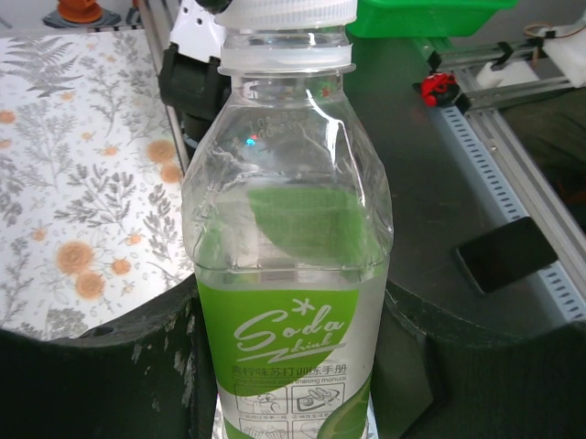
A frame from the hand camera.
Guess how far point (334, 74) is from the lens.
8 cm
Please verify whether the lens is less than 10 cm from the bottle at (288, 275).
yes
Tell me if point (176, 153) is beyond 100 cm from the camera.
no
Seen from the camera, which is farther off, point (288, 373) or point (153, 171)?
point (153, 171)
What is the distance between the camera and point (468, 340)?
7 cm
